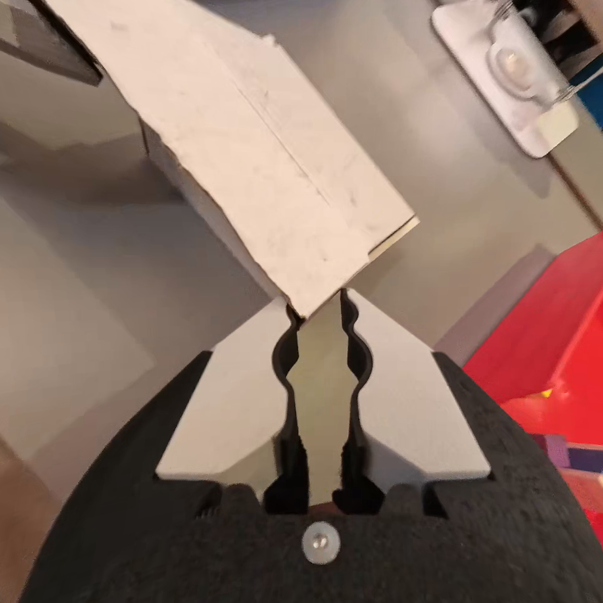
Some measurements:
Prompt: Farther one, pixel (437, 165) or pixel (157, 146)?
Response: pixel (437, 165)

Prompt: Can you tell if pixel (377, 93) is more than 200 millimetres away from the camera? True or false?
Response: true

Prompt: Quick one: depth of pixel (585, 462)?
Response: 242 millimetres

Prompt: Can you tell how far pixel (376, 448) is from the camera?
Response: 65 millimetres

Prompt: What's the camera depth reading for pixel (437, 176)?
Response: 328 millimetres

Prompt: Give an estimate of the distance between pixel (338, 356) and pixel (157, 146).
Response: 182 millimetres

